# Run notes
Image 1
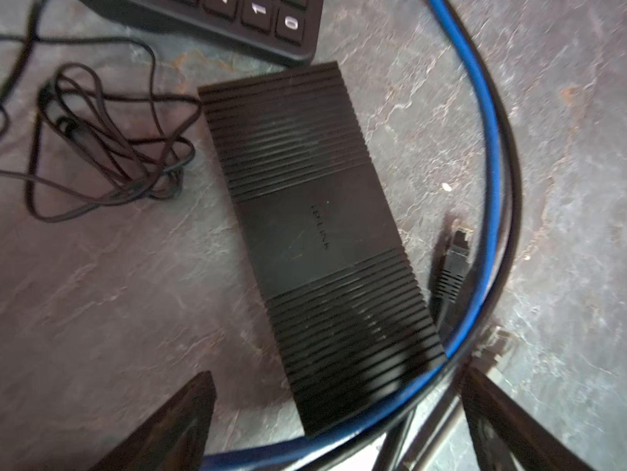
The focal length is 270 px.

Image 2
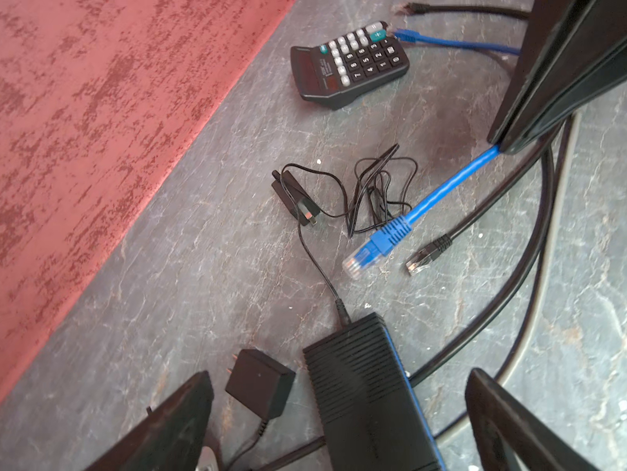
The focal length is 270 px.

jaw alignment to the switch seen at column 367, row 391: 0.022 metres right, then 0.087 metres down
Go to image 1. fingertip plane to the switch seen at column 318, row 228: 0.047 metres
